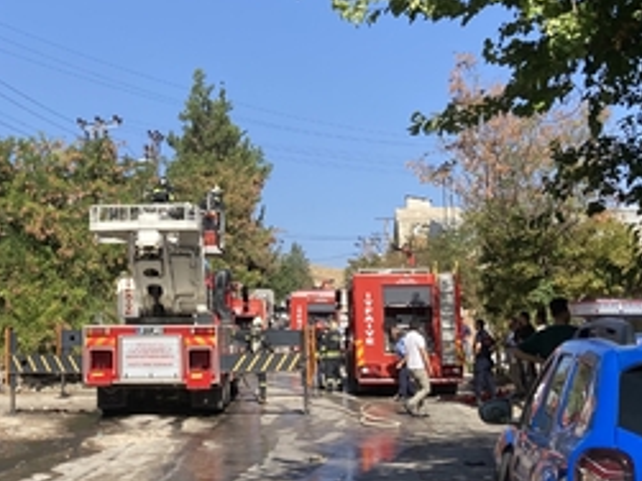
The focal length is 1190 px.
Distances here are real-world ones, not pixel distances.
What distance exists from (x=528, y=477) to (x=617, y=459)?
1274 millimetres

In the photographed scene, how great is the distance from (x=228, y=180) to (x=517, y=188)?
33.2m

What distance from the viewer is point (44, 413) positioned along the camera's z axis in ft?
71.3

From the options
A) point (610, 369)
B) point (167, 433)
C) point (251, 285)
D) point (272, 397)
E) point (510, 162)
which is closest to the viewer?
point (610, 369)

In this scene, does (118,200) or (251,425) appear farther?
(118,200)

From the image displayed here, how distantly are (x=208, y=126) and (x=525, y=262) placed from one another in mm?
46500

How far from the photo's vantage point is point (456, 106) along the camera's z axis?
1040cm

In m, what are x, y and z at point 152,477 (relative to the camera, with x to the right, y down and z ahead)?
(-1.86, 2.61, 13.20)

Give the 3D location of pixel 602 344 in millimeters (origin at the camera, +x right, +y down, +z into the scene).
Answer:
(1247, 459, 5671)

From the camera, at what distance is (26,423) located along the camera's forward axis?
64.9 feet

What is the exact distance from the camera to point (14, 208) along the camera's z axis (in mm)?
28192

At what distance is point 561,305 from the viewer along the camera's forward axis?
13506mm

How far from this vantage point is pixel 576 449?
4.95m

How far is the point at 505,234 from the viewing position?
26286mm

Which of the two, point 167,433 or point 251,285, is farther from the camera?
point 251,285

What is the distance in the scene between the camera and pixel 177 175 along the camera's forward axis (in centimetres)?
6645

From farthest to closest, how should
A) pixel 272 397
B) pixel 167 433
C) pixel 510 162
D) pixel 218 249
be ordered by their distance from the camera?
pixel 510 162 → pixel 272 397 → pixel 218 249 → pixel 167 433

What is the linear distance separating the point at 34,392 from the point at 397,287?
8.56m

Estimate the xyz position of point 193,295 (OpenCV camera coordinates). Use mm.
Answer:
(-2353, 1014, 21962)

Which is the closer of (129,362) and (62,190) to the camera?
(129,362)

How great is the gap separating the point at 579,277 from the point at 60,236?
1175 cm

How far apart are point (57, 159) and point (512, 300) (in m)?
11.5

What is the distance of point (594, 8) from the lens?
8581mm
